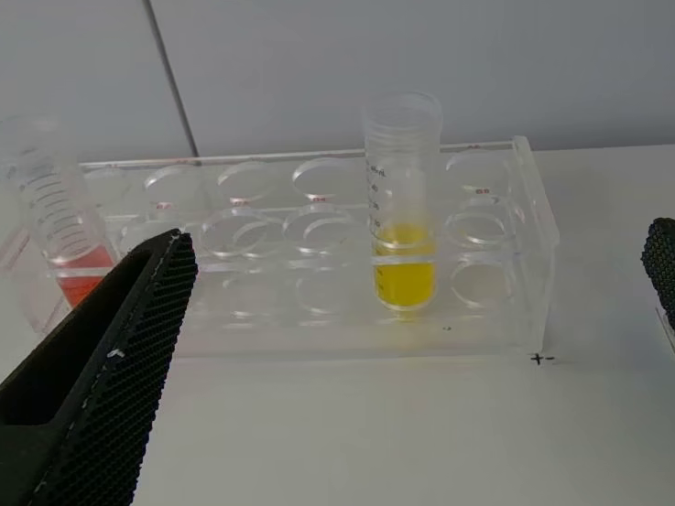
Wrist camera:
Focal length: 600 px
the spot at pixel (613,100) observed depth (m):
0.395
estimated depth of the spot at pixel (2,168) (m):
0.247
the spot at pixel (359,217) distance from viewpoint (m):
0.271
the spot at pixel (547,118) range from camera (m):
0.406
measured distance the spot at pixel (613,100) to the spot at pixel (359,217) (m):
0.233
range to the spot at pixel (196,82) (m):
0.400
